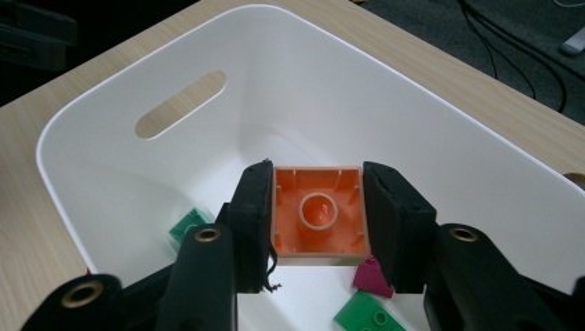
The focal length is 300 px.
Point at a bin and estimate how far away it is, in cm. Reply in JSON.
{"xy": [311, 83], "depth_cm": 24.1}
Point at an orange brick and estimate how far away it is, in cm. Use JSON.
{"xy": [318, 213], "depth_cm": 10.2}
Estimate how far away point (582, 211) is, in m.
0.136
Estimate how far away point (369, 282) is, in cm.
23.8
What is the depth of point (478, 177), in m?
0.174
